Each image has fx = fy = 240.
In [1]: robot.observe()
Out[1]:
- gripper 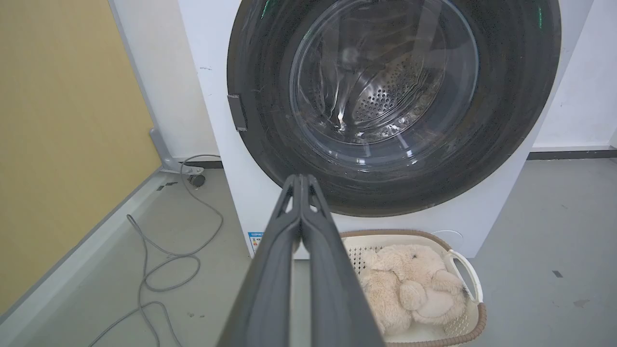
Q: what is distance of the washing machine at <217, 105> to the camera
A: 419 millimeters.
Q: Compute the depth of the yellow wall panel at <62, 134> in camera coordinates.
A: 661 millimeters.
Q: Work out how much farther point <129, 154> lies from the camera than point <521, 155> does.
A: 460 millimeters.
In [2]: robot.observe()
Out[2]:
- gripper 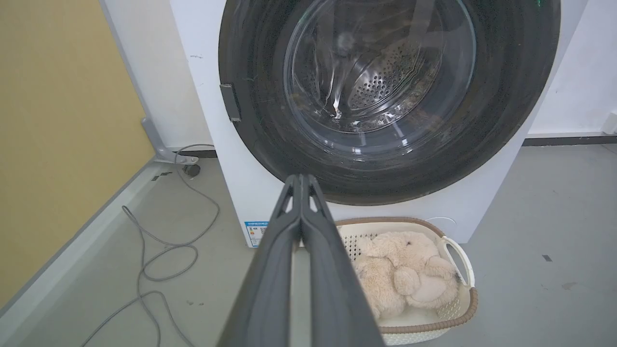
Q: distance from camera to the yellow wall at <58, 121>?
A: 658 millimeters.
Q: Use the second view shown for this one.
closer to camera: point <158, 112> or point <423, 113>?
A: Point <423, 113>.
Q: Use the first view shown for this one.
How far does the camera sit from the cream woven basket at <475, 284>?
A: 422 millimeters.
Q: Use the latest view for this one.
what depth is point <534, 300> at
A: 529 millimeters.
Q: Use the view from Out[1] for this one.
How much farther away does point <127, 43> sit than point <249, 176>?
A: 360 millimeters.
